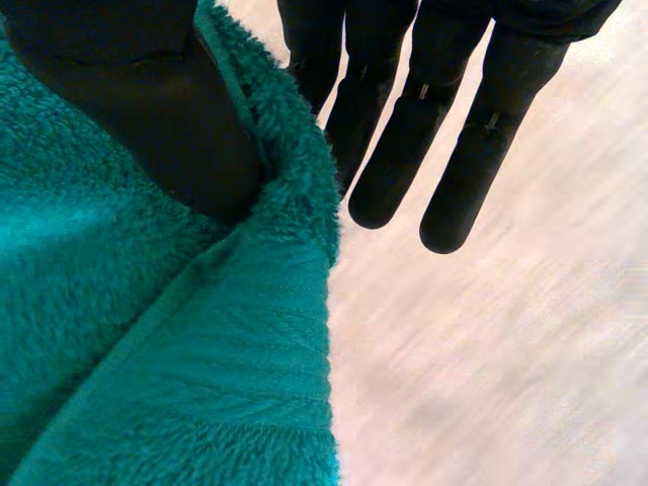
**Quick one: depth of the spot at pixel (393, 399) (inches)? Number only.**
17.8

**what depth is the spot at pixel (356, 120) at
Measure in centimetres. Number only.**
15.2

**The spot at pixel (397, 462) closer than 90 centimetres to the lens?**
Yes

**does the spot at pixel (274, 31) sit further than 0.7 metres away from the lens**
No

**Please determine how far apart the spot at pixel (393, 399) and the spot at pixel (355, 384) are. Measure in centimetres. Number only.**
4.5

